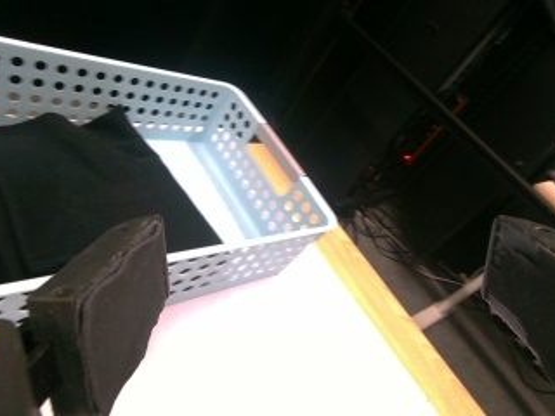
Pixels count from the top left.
How far away from the viewer does the cloth seen at [37, 193] sit? 0.26 metres
The basket seen at [257, 248] is how far from the camera? 0.29 metres
Depth order question: does the spot at [288, 160] come after the spot at [347, 143] going away from the camera? no
Between the spot at [543, 394] and the spot at [333, 333], which is further from where the shot was taken? the spot at [543, 394]
